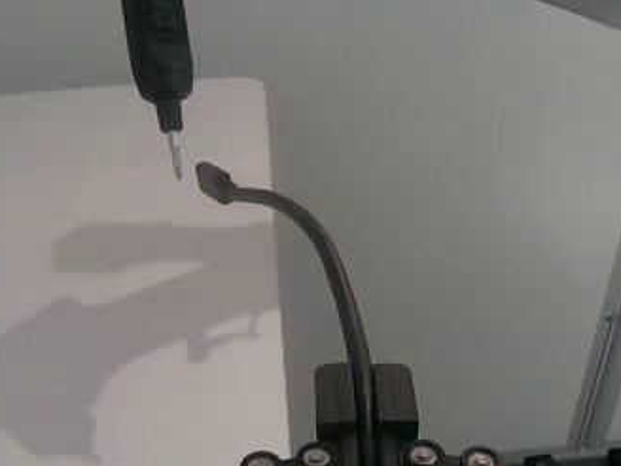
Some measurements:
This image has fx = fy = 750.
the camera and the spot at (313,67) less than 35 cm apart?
no

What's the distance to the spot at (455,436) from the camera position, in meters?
~1.044 m

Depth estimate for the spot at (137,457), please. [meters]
~0.380 m

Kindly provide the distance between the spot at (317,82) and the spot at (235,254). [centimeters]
~32.6 cm

